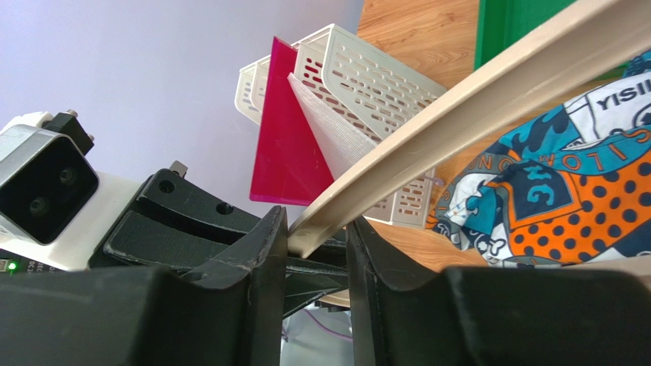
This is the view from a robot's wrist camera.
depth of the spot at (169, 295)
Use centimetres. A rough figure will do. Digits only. 3
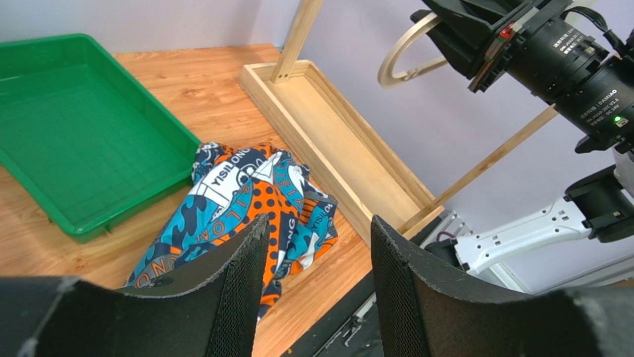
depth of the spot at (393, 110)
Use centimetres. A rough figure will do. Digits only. 89
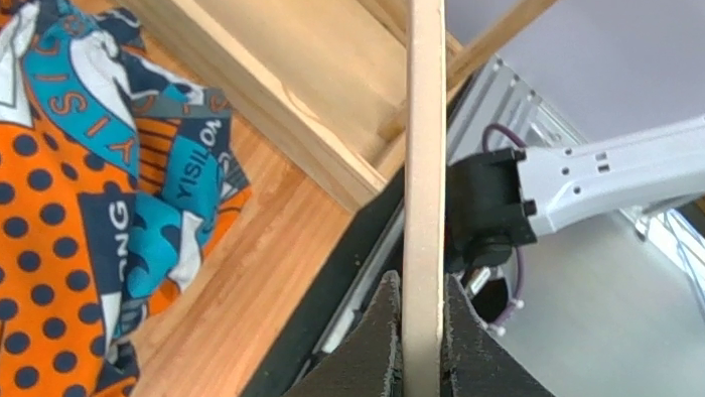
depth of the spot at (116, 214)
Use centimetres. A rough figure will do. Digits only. 41
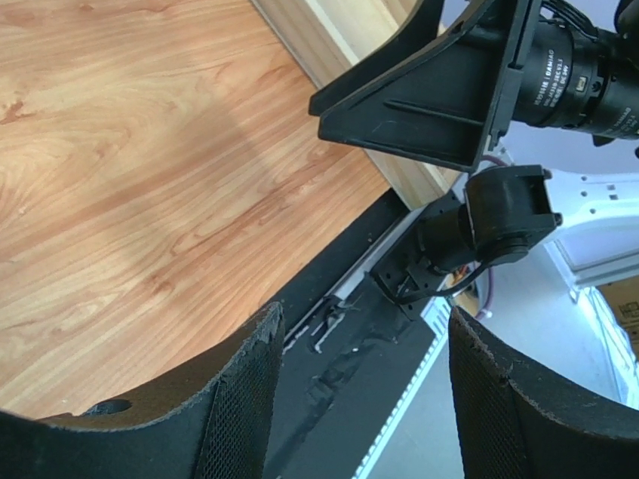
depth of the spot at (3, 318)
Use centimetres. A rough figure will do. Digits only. 29
